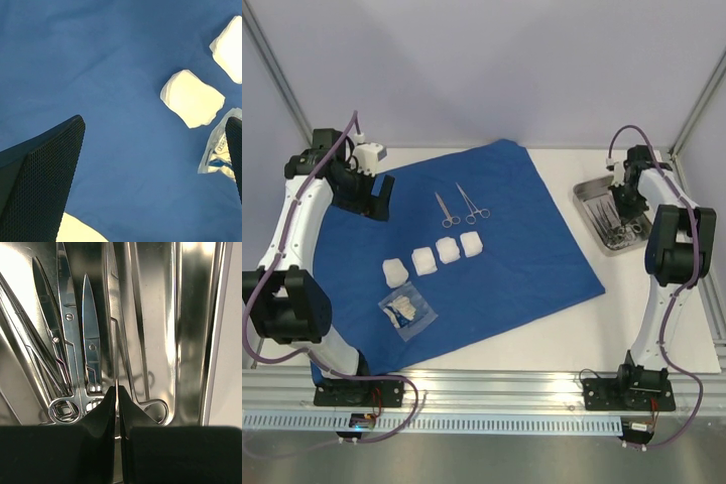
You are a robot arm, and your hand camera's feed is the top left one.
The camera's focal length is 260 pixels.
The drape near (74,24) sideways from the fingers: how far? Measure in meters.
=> left 0.095 meters
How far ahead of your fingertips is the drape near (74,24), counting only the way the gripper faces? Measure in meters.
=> 0.165 meters
